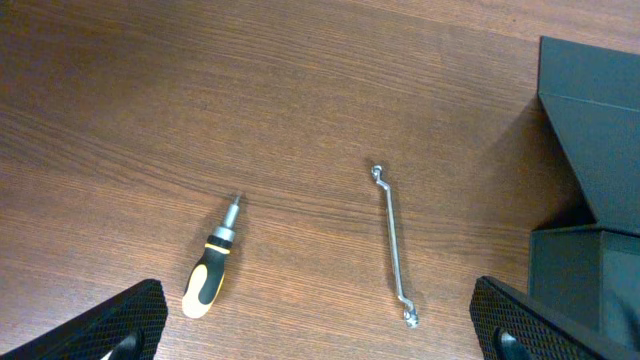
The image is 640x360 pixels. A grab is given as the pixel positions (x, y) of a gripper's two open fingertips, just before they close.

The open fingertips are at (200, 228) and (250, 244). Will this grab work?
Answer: Yes

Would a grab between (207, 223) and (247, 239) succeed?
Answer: Yes

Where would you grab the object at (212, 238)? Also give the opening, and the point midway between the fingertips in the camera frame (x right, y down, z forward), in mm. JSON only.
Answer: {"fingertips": [[196, 247], [240, 261]], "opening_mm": 46, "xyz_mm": [-102, 73, 322]}

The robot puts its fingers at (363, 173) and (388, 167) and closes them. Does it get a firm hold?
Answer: No

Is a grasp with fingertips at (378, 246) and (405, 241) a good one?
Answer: Yes

